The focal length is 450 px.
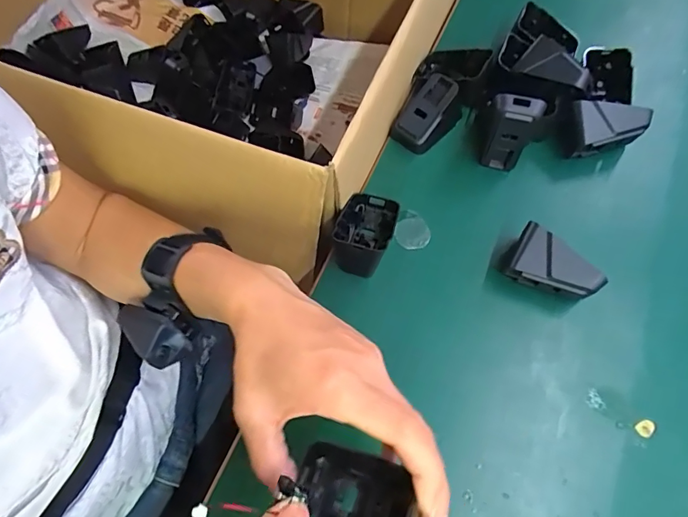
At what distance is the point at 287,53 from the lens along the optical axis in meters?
0.60

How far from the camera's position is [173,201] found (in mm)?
375

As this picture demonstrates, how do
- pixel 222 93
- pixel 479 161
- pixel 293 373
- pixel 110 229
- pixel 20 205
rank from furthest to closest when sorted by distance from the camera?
pixel 222 93 → pixel 479 161 → pixel 110 229 → pixel 20 205 → pixel 293 373

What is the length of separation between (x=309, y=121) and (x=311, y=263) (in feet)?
0.96

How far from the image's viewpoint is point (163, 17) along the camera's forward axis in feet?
2.21

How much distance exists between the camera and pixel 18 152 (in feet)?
0.95

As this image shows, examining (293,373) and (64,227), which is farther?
(64,227)

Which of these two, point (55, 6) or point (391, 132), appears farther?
point (55, 6)

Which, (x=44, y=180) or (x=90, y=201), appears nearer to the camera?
(x=44, y=180)

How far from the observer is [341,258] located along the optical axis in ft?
1.18

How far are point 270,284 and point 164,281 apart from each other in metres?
0.09

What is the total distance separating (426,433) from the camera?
0.21 metres

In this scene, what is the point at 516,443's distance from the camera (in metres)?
0.31

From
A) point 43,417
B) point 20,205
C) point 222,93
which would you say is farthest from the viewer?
point 222,93

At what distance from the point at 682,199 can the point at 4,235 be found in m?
0.54

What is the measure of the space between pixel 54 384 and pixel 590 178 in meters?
0.48

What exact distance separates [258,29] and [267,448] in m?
0.59

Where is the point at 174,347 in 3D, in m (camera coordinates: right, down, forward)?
(-0.115, 0.060, 0.304)

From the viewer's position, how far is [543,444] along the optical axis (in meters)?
0.31

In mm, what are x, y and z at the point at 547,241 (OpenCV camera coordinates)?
(149, -13, 330)

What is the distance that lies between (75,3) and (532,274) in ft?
2.40

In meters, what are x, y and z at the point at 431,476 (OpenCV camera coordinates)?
(0.041, 0.101, 0.209)

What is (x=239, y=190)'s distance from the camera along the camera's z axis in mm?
356
